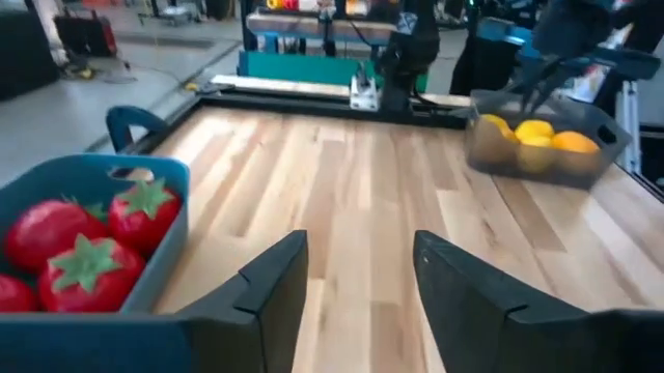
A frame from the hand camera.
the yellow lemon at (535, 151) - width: 4.5 centimetres.
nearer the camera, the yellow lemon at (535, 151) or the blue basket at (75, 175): The blue basket.
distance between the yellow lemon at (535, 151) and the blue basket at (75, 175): 55.6 centimetres.
